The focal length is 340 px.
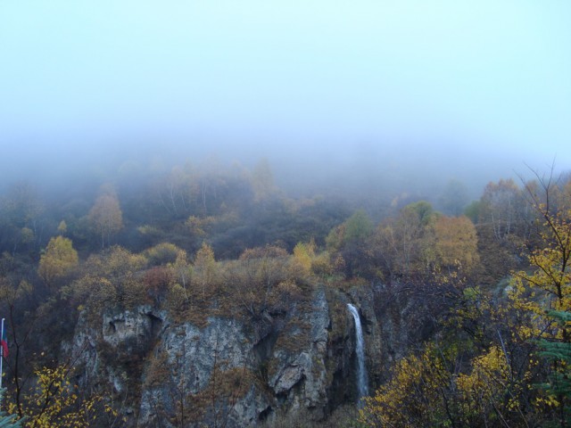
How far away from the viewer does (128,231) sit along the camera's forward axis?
66375 millimetres

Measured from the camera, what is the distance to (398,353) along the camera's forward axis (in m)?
33.4

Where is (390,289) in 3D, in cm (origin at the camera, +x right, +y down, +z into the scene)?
(1107, 796, 3619)

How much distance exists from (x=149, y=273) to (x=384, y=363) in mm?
25545

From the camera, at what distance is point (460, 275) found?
29172 millimetres

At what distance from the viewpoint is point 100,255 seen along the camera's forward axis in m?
51.3

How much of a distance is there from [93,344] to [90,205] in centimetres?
5573

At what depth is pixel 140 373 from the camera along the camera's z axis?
31.2 meters

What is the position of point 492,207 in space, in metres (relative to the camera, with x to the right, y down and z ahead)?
(30.54, -0.99, 50.69)

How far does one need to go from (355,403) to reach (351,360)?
12.4 feet

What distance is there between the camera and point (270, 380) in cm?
2927

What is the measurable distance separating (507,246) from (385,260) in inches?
564

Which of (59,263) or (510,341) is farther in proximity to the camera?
(59,263)

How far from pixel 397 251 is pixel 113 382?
102 feet

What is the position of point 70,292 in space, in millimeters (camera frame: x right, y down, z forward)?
(-24429, 8888, 39031)

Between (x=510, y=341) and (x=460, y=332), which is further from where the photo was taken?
(x=460, y=332)

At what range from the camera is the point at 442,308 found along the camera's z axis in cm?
2702

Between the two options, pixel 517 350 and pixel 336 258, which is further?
pixel 336 258

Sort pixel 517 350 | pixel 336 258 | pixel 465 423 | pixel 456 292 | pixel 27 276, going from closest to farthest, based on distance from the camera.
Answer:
pixel 465 423 → pixel 517 350 → pixel 456 292 → pixel 336 258 → pixel 27 276

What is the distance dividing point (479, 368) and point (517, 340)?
1.74m

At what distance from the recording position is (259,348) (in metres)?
32.1

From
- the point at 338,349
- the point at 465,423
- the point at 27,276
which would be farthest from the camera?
the point at 27,276

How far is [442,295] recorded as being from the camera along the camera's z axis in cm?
2364
